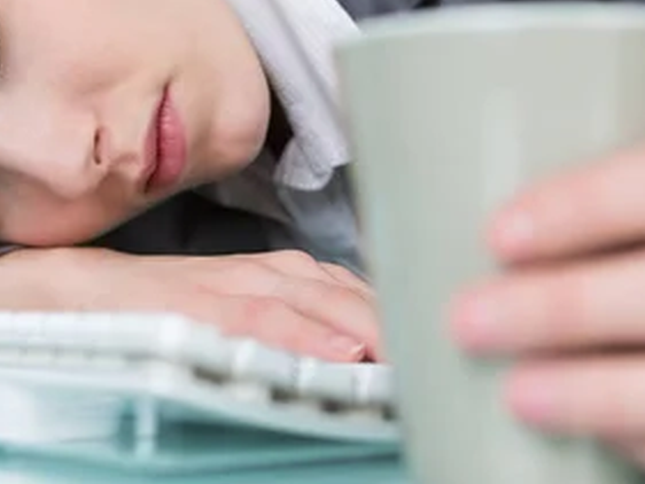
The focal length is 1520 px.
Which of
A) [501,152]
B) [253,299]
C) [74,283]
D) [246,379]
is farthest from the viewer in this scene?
[74,283]

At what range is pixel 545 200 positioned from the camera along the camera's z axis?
1.11 feet

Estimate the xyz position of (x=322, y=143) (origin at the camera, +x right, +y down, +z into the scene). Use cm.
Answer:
(0, -6, 95)

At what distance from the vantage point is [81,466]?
544 mm

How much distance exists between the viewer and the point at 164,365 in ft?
1.49

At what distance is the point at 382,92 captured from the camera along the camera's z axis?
35 cm

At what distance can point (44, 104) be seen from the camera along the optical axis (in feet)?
2.61

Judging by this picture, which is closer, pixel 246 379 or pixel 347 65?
pixel 347 65

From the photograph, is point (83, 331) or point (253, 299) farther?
point (253, 299)

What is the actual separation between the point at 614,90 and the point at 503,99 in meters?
0.03

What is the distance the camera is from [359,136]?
0.36 m

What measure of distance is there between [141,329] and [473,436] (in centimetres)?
13

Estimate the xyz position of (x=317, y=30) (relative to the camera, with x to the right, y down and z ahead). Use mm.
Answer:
(-3, -124, 888)

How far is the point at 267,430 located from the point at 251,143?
432mm

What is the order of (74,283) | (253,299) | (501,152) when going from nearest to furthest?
(501,152)
(253,299)
(74,283)

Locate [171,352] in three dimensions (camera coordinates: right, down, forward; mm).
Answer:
(-44, 32, 450)

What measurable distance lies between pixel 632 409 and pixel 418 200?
2.7 inches

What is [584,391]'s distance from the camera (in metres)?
0.35

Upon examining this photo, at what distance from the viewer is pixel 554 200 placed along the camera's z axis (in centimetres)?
34

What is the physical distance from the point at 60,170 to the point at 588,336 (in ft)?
1.63

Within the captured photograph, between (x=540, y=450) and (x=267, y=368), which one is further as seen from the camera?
(x=267, y=368)

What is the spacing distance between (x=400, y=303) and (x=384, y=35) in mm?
68

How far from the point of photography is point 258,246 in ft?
3.40
